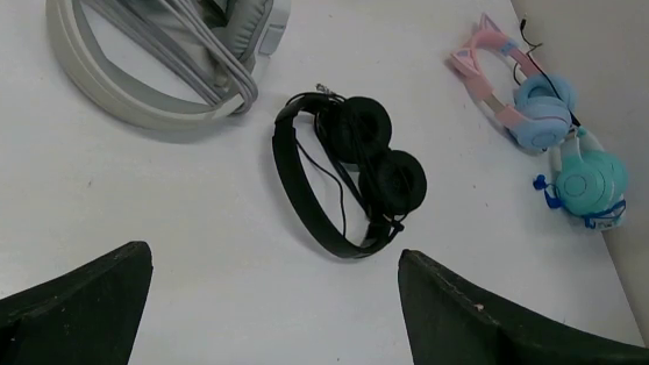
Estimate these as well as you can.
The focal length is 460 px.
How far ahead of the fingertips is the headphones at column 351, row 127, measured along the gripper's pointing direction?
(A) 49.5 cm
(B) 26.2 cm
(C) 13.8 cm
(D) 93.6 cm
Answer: (B)
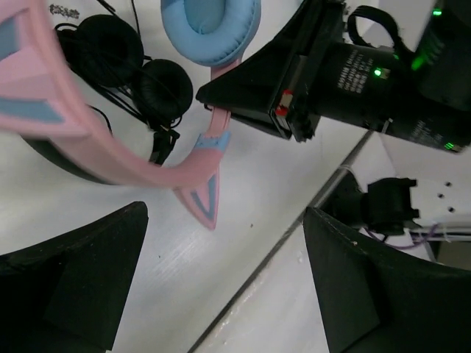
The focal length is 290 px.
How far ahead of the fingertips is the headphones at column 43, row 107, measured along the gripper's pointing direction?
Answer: 1.1 cm.
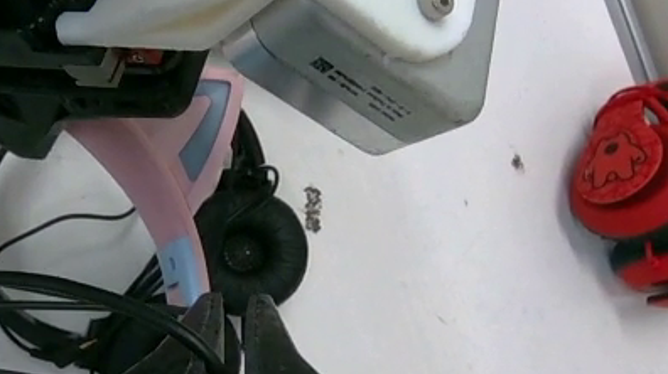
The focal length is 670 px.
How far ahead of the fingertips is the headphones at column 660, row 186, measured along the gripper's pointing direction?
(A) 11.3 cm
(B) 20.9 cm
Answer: (B)
